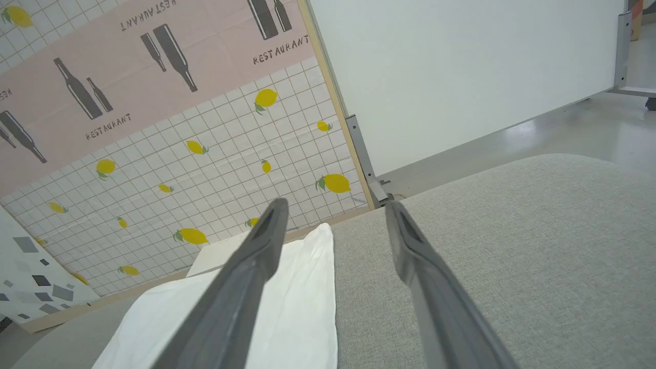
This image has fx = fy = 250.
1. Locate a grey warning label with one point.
Not in this picture
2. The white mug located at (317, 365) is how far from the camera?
White mug not found
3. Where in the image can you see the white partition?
(462, 66)
